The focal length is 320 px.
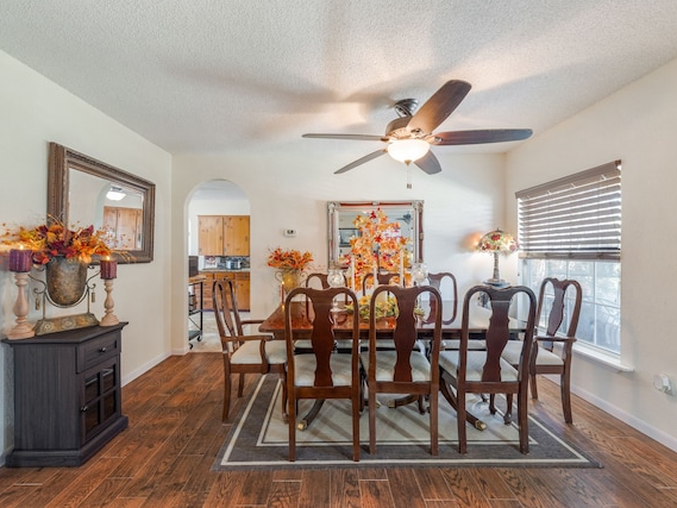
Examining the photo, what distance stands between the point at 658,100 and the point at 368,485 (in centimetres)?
303

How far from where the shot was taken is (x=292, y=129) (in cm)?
315

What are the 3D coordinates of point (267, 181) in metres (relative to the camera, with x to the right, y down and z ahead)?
(-0.91, -0.91, 4.06)

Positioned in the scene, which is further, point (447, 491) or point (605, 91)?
point (605, 91)

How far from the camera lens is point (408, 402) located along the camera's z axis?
2.61 metres

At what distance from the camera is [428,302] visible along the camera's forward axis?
125 inches

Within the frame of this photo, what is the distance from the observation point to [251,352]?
2429 mm

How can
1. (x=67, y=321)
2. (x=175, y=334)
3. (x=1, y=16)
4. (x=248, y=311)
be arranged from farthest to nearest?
(x=248, y=311) > (x=175, y=334) > (x=67, y=321) > (x=1, y=16)

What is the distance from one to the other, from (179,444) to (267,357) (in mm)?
767

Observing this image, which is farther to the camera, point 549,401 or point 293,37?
point 549,401

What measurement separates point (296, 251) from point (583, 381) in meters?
3.08

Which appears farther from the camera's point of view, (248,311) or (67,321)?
(248,311)

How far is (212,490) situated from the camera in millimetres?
1701

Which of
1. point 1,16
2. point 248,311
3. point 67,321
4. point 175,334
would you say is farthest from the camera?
point 248,311

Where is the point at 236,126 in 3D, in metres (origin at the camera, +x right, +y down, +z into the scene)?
(-0.99, -1.22, 3.08)

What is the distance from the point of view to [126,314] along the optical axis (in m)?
3.08

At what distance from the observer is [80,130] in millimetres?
2507

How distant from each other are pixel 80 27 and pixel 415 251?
354 centimetres

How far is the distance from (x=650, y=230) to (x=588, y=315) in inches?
37.8

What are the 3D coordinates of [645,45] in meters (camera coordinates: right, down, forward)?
(1.79, -1.22, 1.96)

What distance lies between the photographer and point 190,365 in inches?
141

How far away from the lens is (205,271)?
270 inches

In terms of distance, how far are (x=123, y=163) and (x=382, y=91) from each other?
2487mm
